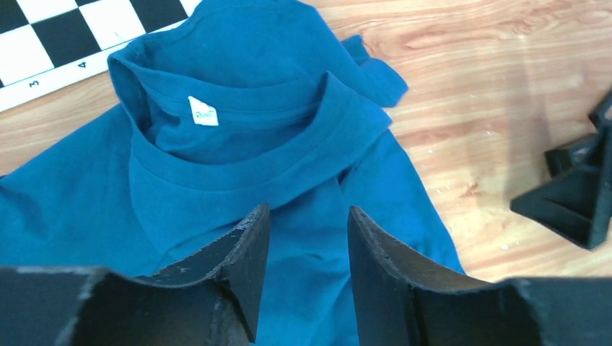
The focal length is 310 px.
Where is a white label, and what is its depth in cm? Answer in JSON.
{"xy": [203, 112], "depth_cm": 19.6}
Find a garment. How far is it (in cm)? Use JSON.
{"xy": [143, 187], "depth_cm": 21.5}
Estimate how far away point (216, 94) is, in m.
0.199
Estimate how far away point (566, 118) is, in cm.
33.6
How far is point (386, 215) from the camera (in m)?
0.291
